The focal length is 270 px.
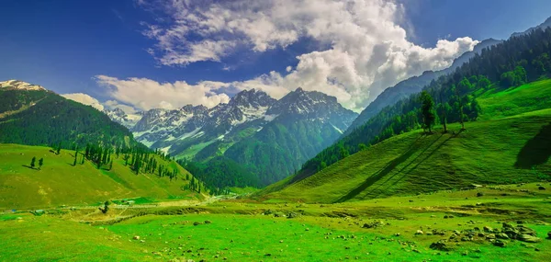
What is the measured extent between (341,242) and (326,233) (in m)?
6.06

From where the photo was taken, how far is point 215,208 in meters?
64.4

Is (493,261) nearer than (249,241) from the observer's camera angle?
Yes

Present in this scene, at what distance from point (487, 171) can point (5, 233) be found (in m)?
102

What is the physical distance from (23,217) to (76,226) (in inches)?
687

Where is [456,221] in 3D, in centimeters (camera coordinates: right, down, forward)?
(2581, 1281, 3781)

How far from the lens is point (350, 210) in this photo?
176 ft

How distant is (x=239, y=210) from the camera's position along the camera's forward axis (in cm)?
6053

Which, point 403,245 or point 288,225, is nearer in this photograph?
point 403,245

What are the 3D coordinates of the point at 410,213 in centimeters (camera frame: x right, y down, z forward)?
(2440, 1489, 4788)

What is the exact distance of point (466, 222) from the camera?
120ft

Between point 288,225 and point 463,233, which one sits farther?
point 288,225

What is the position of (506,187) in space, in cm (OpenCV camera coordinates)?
(5383, 1306, 6194)

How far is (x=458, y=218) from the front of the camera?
40.9m

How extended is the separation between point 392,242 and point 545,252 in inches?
447

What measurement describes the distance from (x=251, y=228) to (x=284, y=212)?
18525 mm

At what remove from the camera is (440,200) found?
58.1 m

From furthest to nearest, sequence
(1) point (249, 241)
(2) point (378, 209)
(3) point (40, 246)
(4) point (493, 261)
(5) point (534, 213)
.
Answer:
(2) point (378, 209) > (5) point (534, 213) > (1) point (249, 241) > (3) point (40, 246) > (4) point (493, 261)

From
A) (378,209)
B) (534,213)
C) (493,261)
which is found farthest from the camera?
(378,209)

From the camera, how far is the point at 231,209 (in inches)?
2459

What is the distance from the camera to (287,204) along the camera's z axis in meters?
77.8

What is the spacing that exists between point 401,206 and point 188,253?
146 feet

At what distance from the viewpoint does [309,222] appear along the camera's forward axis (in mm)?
43625
